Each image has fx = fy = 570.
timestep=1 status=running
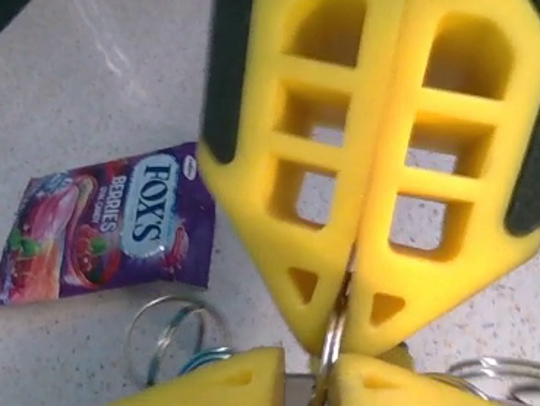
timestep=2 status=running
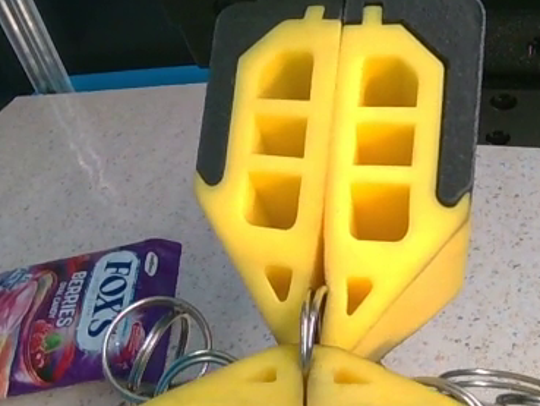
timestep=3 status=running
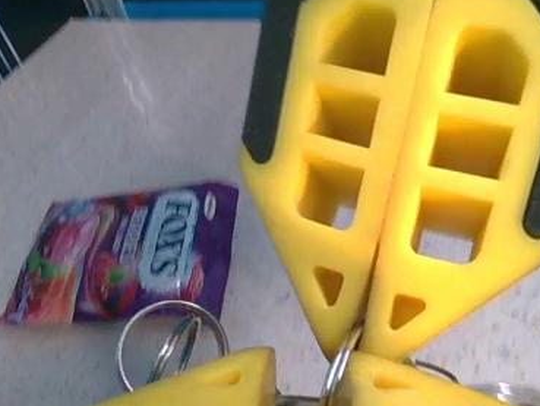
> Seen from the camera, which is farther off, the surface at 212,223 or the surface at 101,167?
the surface at 101,167
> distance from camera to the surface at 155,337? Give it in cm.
approx. 40.0 centimetres
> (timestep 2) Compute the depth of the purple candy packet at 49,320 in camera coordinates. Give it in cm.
approx. 41.0 centimetres
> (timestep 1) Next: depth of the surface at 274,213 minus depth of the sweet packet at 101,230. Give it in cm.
approx. -31.3 centimetres
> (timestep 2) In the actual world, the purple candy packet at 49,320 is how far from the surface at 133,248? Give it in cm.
approx. 8.6 centimetres
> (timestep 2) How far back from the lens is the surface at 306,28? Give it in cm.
approx. 10.7 centimetres
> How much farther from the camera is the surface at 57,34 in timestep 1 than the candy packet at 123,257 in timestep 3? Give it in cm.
26.5 centimetres
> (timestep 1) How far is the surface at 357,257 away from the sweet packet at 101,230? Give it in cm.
approx. 34.2 centimetres
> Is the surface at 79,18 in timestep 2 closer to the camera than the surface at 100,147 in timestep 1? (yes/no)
no
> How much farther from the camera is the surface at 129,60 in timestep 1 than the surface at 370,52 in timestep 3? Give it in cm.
51.1 centimetres
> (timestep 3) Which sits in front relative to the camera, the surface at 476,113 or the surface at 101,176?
the surface at 476,113
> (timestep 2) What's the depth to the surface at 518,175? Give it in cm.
approx. 45.9 centimetres
